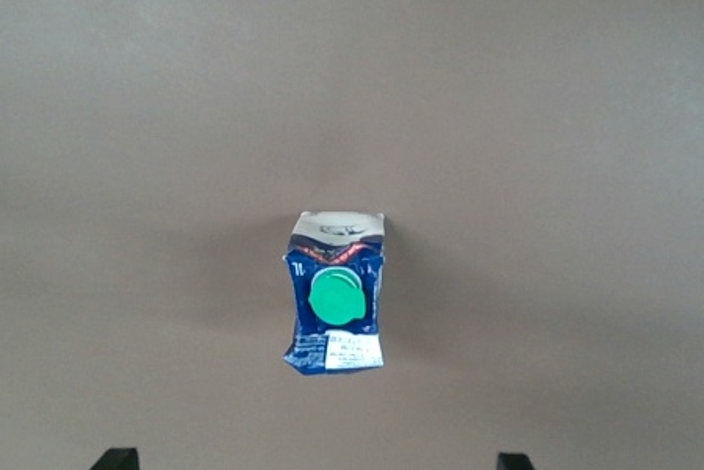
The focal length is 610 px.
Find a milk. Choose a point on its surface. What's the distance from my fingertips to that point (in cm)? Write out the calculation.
Where the fingertips would meet: at (323, 467), depth ≈ 16.4 cm
Milk: at (337, 293), depth ≈ 36.2 cm
Ahead = object depth - fingertip depth = 36.2 - 16.4 = 19.8 cm
Right of the fingertips ≈ -0.5 cm
Down from the fingertips ≈ -3.2 cm
Distance = √(ahead² + right² + down²) = √(19.8² + (-0.5)² + (-3.2)²) = 20.1 cm
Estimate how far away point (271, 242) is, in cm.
55.5
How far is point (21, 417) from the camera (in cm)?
59.1
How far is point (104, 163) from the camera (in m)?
0.545
